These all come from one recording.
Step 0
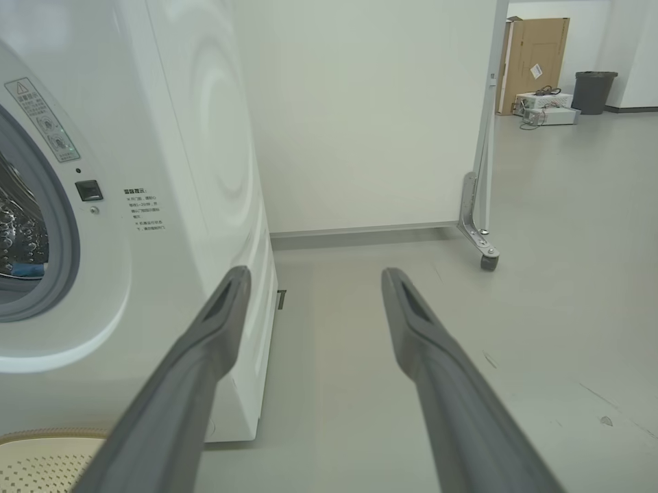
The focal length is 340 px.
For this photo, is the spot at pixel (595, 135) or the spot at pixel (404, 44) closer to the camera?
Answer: the spot at pixel (404, 44)
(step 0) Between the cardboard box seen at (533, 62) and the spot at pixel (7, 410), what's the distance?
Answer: approx. 324.5 centimetres
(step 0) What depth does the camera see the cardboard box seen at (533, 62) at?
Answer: approx. 250.8 centimetres
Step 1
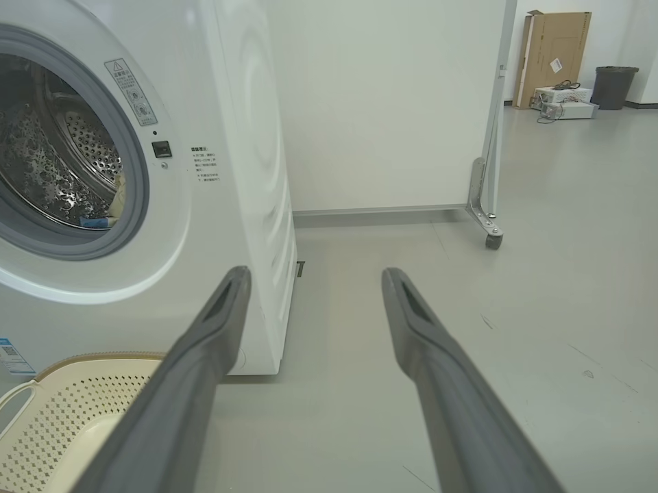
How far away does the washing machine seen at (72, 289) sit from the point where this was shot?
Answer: approx. 50.8 centimetres
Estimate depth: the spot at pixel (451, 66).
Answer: approx. 85.8 centimetres
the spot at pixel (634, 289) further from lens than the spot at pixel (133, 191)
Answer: yes
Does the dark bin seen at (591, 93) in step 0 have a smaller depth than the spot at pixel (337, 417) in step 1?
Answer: no
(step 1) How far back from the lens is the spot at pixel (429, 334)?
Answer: approx. 8.4 centimetres
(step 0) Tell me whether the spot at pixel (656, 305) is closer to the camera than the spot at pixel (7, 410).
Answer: no
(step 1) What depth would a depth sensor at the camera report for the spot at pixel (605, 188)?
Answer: approx. 132.0 centimetres
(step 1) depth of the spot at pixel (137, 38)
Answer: approx. 32.4 centimetres
